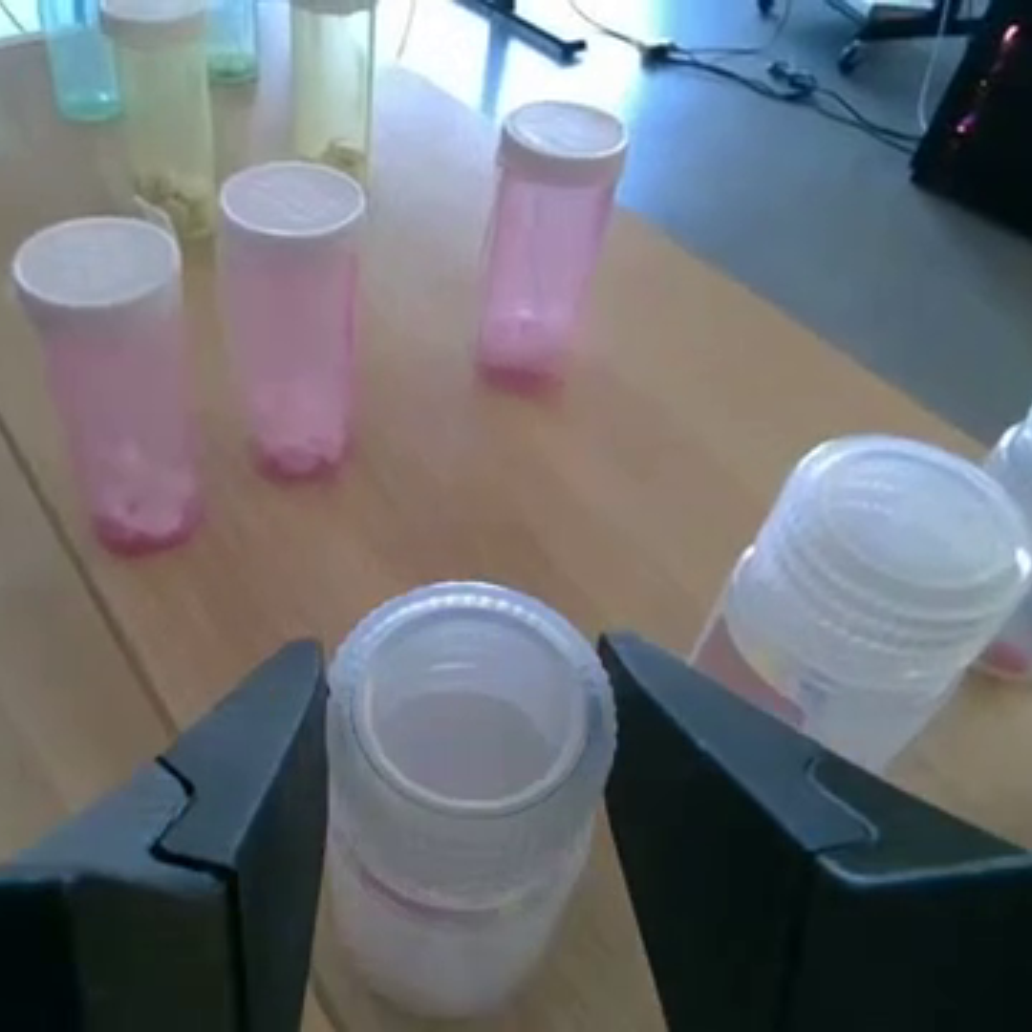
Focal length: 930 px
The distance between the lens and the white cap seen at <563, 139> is 186 millimetres.
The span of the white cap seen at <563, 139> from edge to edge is 25 millimetres.
